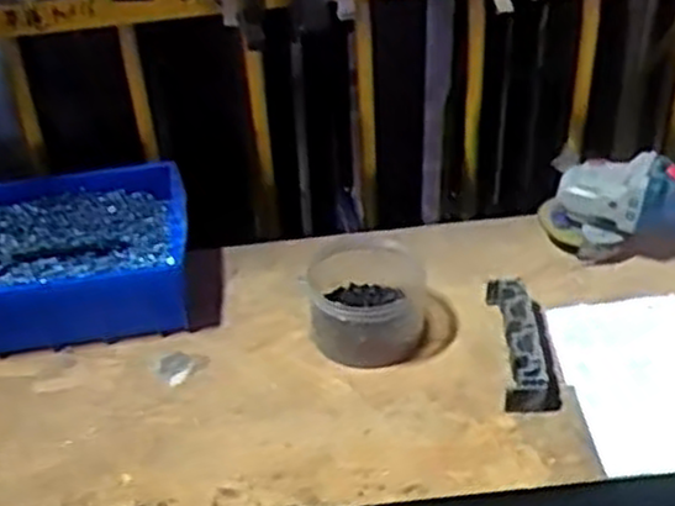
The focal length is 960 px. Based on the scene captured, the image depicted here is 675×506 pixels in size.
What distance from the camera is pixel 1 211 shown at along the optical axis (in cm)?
103.9

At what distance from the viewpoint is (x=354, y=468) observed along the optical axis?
844mm

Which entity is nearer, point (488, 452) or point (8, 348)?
point (488, 452)

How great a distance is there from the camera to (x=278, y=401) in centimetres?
91.3

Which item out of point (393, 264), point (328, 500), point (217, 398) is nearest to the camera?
point (328, 500)

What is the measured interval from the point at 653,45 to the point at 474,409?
154.5 centimetres

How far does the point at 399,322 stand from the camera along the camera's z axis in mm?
941

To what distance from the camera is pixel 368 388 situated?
92.8 centimetres

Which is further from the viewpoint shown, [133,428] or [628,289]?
[628,289]

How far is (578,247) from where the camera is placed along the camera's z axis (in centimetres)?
106.3

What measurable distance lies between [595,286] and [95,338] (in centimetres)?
53.1

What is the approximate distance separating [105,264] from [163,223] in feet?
0.25

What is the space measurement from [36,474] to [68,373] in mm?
124

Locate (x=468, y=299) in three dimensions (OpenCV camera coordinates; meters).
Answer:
(0.138, 0.049, 1.027)

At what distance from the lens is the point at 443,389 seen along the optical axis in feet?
3.02

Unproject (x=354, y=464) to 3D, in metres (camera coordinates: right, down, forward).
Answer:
(0.015, 0.186, 0.847)

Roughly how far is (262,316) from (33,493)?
289 mm

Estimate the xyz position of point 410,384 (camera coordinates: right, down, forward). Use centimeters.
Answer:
(7.0, 12.7, 93.1)

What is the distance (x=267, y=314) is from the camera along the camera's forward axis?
39.24 inches

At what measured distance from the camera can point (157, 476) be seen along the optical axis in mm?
841

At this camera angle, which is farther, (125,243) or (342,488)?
(125,243)

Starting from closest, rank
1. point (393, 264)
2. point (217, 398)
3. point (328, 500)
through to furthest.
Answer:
1. point (328, 500)
2. point (217, 398)
3. point (393, 264)

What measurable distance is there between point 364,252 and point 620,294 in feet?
0.91
